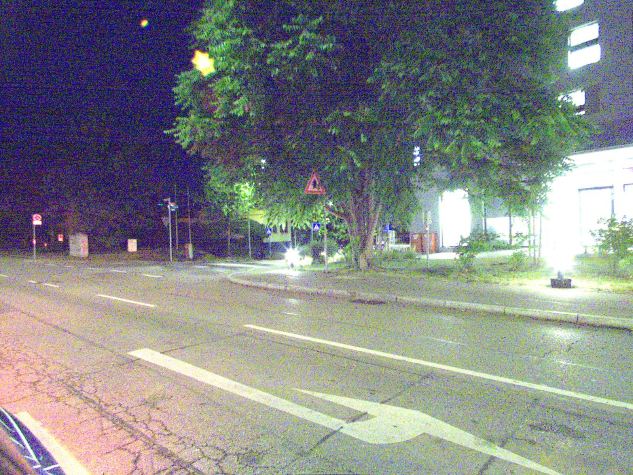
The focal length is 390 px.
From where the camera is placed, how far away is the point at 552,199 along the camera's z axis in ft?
32.3

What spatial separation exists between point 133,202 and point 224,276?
17438mm

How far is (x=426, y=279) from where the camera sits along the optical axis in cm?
1029

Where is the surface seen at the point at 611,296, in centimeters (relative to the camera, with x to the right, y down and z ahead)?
(556, 108, 721)

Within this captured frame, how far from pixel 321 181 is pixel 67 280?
10164 millimetres

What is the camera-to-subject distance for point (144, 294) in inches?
411

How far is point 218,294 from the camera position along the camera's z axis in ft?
33.1

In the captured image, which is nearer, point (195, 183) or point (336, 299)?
point (336, 299)

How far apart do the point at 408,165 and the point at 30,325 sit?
29.0 ft

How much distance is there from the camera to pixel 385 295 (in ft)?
27.9

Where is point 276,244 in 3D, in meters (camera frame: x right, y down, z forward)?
(-4.56, 0.81, 45.96)

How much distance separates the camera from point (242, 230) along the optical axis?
34.3m

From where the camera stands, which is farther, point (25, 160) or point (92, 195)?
point (25, 160)

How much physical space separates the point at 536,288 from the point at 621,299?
158 cm

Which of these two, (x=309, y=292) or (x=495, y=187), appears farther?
(x=495, y=187)

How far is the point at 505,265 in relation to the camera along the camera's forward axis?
13139 mm

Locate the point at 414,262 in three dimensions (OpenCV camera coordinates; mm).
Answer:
(4274, 1061, 16966)

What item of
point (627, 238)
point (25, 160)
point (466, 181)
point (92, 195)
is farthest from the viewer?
point (25, 160)

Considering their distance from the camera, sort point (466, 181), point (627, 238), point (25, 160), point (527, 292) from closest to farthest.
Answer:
1. point (527, 292)
2. point (627, 238)
3. point (466, 181)
4. point (25, 160)

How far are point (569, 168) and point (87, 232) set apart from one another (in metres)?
30.7

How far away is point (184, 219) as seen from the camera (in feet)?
153

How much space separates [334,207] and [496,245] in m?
6.08

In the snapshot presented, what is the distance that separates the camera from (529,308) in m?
6.65
